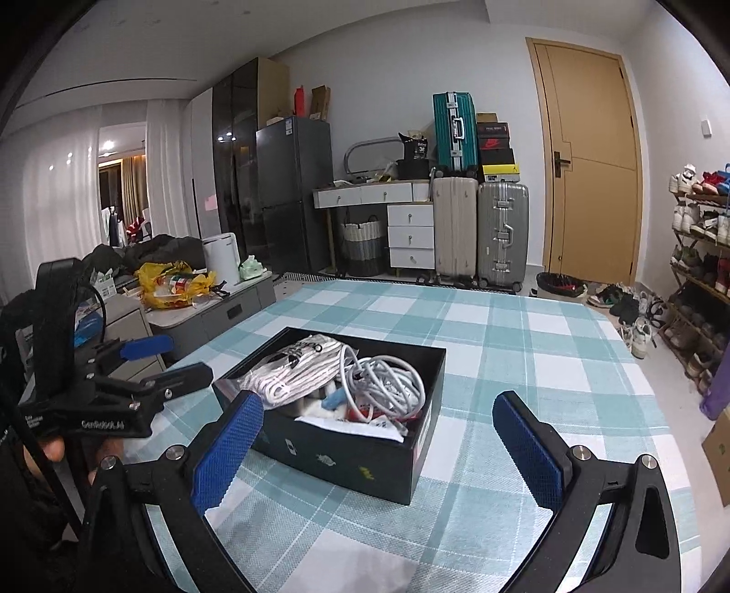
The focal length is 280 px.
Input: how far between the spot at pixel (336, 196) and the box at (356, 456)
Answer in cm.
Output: about 216.2 cm
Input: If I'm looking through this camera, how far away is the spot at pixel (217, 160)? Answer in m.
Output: about 2.401 m
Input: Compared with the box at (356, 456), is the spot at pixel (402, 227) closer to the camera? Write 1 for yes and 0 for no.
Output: 0
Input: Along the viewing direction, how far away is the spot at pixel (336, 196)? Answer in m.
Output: about 2.043 m
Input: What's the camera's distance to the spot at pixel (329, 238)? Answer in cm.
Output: about 234.5 cm
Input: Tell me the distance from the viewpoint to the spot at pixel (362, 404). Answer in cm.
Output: about 20.3 cm
